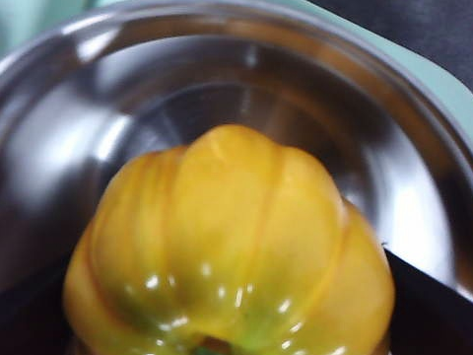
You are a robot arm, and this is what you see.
<question>Break down the path from the hand to the pumpkin @ (229,260) into its three gripper-frame parts. Reply in plain English.</question>
<answer>Move 0.0 inches to the left, 1.1 inches up and 1.5 inches back.</answer>
